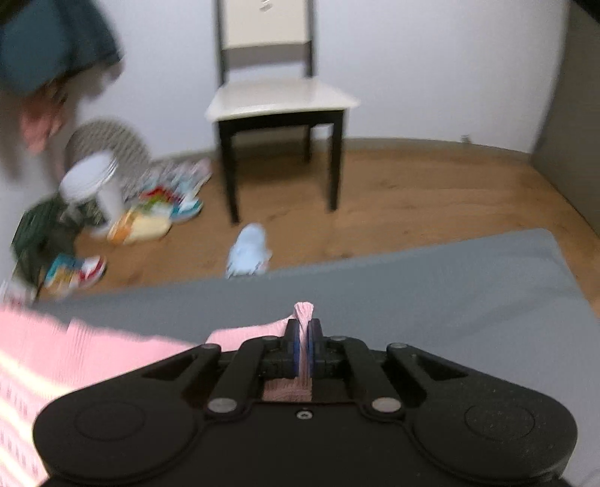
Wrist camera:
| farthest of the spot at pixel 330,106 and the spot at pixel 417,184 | The spot at pixel 417,184 |
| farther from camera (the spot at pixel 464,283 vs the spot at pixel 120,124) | The spot at pixel 120,124 |
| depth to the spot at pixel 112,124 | 90.7 centimeters |
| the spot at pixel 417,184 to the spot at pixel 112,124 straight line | 138.4 centimeters |
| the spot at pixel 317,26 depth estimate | 81.9 centimeters |
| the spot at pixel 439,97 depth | 112.6 centimeters |
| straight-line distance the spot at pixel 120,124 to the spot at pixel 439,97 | 153.8 centimeters |
